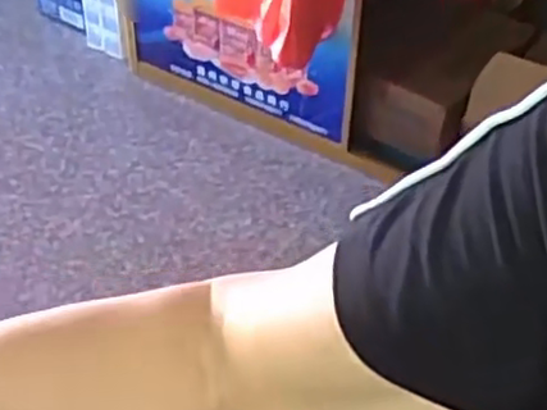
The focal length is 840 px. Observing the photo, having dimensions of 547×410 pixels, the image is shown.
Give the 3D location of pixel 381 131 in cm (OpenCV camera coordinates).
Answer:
(22.5, -15.5, 175.9)

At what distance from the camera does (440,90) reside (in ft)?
6.007

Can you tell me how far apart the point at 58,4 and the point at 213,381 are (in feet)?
6.475

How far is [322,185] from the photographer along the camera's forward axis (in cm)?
169.1

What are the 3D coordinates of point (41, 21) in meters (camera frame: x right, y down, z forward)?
(-0.601, -0.477, 2.158)

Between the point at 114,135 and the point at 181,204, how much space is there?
30.2 centimetres

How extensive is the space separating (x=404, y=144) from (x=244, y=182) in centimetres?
35.1

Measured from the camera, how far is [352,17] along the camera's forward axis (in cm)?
159.5

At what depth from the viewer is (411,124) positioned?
1797 mm

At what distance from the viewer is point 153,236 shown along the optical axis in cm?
157.1

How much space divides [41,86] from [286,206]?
728 mm

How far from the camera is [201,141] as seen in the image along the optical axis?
1805 mm

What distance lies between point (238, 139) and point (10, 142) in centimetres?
50.0

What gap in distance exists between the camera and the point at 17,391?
35.8 centimetres

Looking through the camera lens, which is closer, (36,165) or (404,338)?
(404,338)

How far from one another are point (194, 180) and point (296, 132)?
0.245 metres

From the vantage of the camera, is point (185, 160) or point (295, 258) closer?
point (295, 258)

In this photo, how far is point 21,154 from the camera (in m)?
1.804

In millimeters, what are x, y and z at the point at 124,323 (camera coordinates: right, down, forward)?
(-67, 53, 382)

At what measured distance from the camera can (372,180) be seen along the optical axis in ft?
5.658

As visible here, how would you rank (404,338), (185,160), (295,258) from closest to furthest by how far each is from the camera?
(404,338), (295,258), (185,160)

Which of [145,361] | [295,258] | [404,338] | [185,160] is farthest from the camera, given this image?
[185,160]
